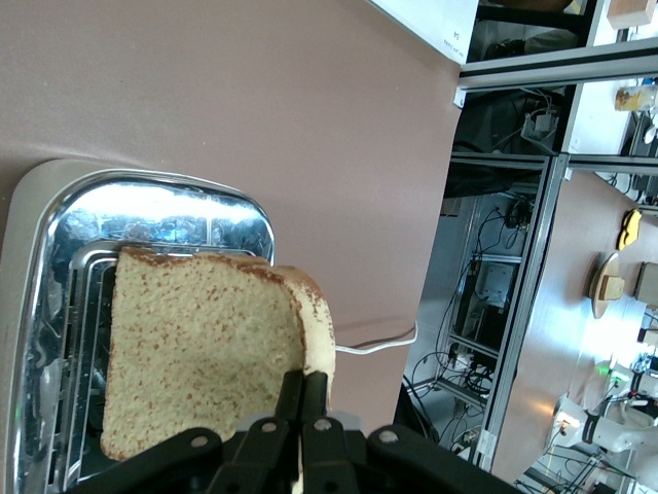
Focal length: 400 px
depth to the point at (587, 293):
168.7 centimetres.
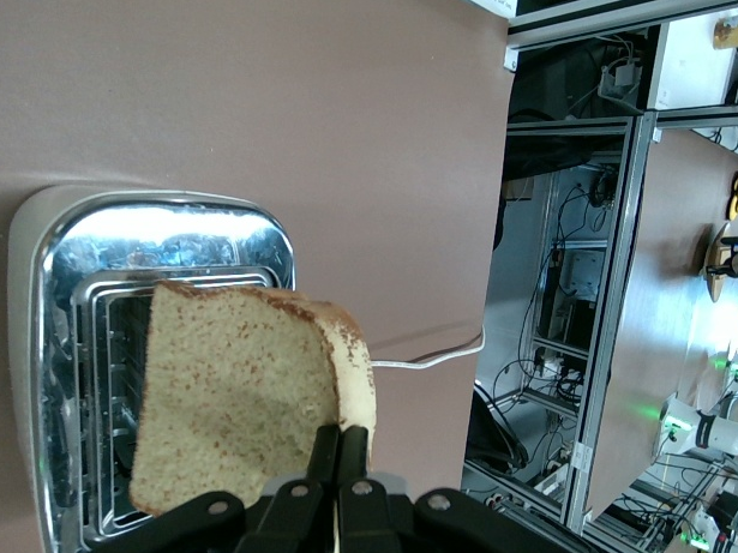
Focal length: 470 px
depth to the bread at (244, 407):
18.5 centimetres.
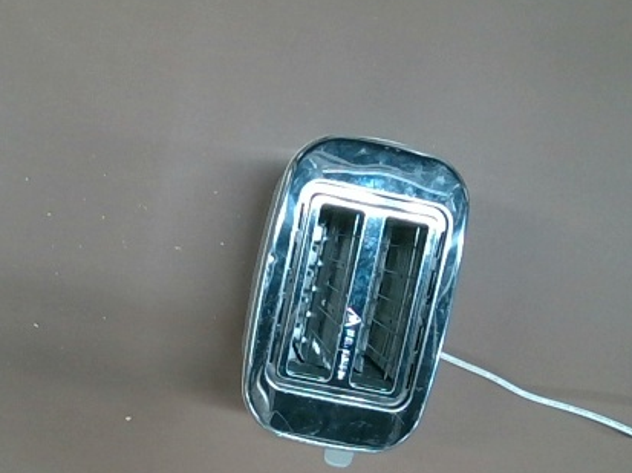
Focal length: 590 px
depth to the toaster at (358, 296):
46.6 centimetres.
